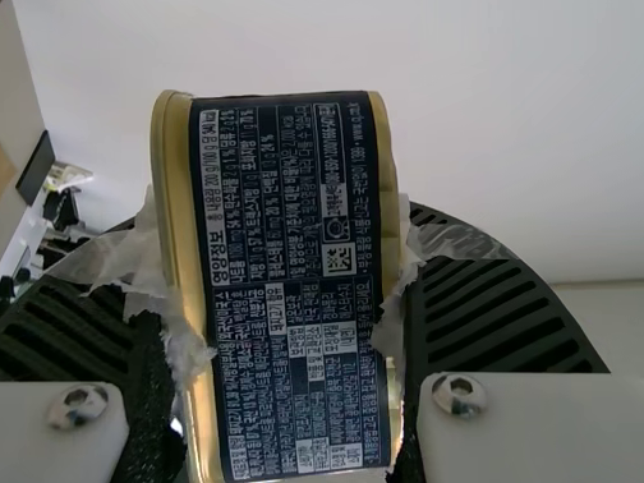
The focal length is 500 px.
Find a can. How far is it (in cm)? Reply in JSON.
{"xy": [281, 243], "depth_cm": 9.9}
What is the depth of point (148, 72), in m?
0.99
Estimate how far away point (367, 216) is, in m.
0.10
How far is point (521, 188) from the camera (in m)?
1.06
